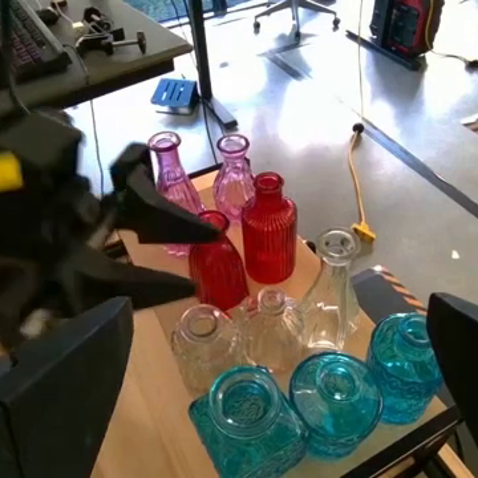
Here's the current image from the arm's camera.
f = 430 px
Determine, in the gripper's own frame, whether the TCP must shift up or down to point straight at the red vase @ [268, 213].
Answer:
It's down in the gripper's frame.
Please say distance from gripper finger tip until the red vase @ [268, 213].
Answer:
Close to 12.7 inches.
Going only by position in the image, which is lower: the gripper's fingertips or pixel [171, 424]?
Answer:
Pixel [171, 424] is lower in the image.
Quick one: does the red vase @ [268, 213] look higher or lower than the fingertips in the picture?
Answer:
The red vase @ [268, 213] is higher in the picture.
